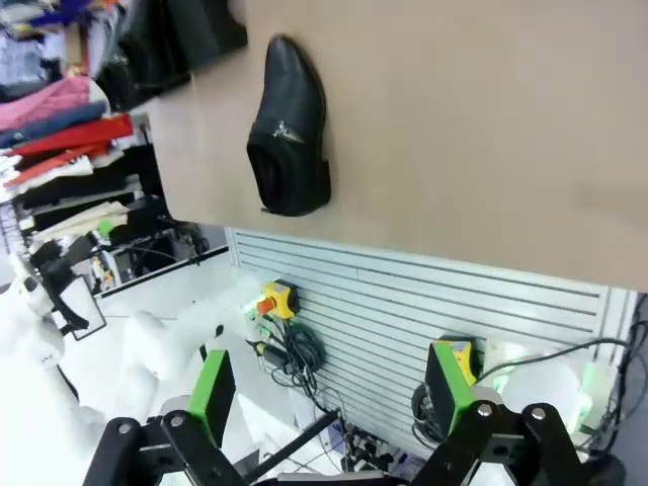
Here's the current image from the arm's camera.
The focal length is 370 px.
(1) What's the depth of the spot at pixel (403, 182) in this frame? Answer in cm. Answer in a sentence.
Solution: The camera sees the spot at pixel (403, 182) at a depth of 45.9 cm.
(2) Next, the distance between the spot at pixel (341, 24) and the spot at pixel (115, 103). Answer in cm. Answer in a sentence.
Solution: Measured point to point, the spot at pixel (341, 24) and the spot at pixel (115, 103) are 57.0 cm apart.
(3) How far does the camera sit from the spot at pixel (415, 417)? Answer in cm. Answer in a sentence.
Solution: The z-distance from the camera to the spot at pixel (415, 417) is 72.9 cm.
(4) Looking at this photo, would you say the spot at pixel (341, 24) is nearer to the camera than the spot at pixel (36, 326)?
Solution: yes
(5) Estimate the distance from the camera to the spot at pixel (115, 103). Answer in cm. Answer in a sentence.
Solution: Relative to the camera, the spot at pixel (115, 103) sits at a depth of 70.2 cm.
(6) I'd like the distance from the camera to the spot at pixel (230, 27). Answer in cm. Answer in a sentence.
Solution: The estimated depth of the spot at pixel (230, 27) from the camera is 53.3 cm.
